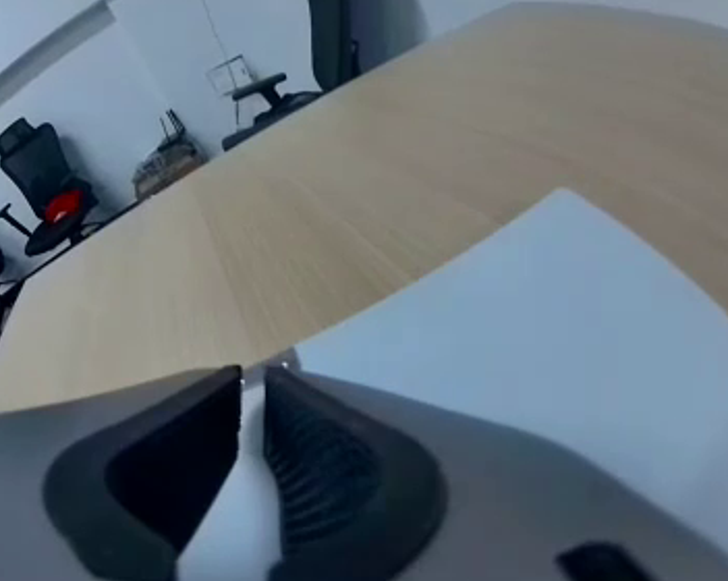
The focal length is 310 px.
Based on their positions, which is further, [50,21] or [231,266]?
[50,21]

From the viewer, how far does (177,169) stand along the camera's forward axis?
1.895 m

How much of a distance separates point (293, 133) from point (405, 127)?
0.474 ft

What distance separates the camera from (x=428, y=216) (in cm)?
20.7

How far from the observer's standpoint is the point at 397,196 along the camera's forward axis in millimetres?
226

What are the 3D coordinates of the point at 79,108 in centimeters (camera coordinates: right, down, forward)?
(-187.1, -118.5, 128.4)

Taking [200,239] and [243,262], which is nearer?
[243,262]

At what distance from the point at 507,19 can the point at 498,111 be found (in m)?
0.346

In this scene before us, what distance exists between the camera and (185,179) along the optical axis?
0.350m

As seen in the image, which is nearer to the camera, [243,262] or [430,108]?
[243,262]

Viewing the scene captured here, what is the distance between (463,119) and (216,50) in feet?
7.326

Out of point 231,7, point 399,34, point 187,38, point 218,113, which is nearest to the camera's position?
point 399,34

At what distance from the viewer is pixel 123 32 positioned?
44.80 inches

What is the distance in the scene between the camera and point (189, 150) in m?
1.929

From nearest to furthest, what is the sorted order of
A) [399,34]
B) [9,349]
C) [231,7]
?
[9,349]
[399,34]
[231,7]

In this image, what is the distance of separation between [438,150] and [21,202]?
2.909 m

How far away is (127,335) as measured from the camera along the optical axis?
200mm

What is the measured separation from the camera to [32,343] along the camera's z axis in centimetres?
21.5

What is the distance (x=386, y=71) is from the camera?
39.3cm

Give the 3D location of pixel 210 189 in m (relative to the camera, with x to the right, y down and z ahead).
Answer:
(-0.170, -0.111, 0.310)

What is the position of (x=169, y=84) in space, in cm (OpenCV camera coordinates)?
(-127.8, -141.0, 154.6)

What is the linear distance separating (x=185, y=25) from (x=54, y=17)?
2.933 feet

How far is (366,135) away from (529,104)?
157mm
